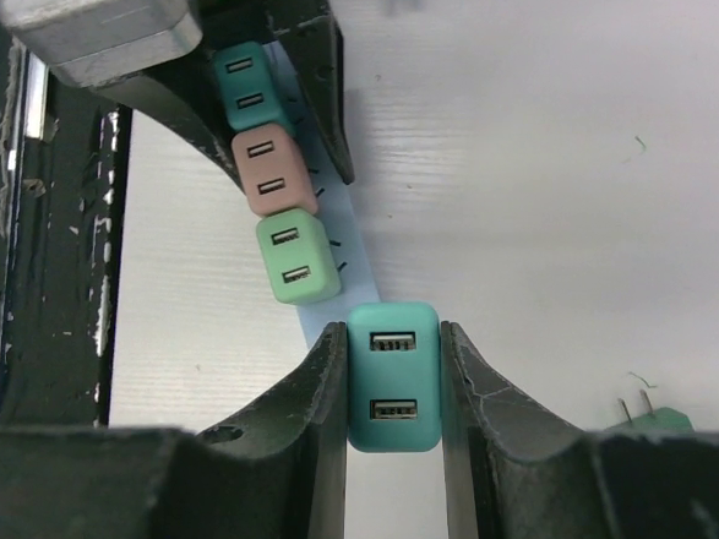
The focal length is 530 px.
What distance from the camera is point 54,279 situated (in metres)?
0.33

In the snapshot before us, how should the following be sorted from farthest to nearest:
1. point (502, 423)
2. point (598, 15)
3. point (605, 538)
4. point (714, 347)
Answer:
point (598, 15) > point (714, 347) > point (502, 423) > point (605, 538)

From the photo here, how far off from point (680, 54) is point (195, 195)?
29.9 centimetres

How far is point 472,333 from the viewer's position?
0.975 feet

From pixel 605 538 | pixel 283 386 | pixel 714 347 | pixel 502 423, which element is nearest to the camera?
pixel 605 538

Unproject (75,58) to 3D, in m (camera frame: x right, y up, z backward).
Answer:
(-0.073, 0.055, -0.143)

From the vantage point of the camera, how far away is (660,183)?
291 millimetres

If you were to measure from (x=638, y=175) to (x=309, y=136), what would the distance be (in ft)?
0.62

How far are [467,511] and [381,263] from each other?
0.24 metres

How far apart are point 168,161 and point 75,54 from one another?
0.19 m

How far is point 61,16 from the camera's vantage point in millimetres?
132

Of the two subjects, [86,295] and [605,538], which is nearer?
[605,538]

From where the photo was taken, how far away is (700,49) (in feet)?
0.96

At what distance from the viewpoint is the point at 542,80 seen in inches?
11.99

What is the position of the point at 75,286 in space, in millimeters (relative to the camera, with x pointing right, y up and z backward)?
(-168, -10, -329)

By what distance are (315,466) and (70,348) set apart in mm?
302

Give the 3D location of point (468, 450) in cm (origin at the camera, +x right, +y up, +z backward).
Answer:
(1.5, -2.4, -7.0)

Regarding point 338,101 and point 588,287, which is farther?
point 588,287

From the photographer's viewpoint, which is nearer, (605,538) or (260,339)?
(605,538)

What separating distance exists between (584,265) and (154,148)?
265 millimetres

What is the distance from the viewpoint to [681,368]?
280 mm

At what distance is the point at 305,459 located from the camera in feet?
0.22

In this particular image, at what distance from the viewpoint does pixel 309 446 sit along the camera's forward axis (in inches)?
2.79
